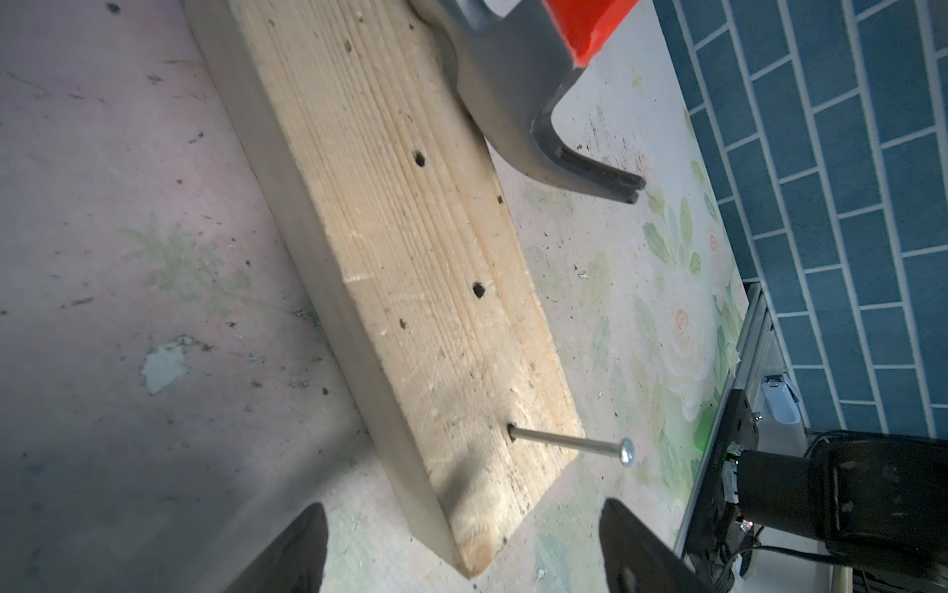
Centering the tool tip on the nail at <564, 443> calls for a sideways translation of 35 millimetres to the right.
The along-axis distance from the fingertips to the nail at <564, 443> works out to 23 millimetres.
